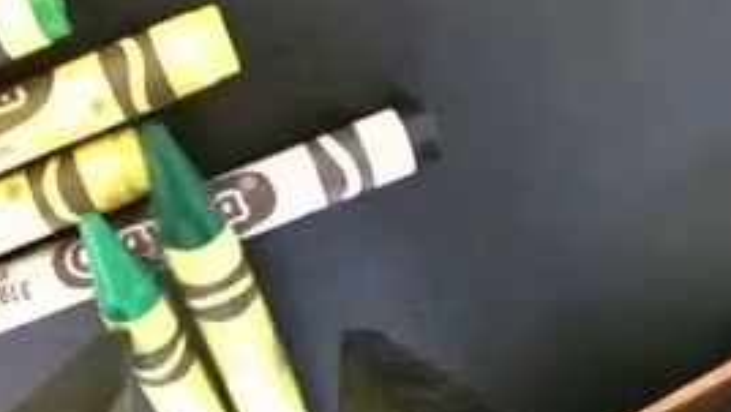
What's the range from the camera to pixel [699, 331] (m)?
I'd say 0.15 m.
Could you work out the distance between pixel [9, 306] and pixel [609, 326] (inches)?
That's roughly 3 in.
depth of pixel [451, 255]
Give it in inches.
About 5 in from the camera.
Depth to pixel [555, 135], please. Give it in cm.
12 cm.
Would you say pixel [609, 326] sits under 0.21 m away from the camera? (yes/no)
Yes.
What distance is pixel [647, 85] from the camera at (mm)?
124 mm.
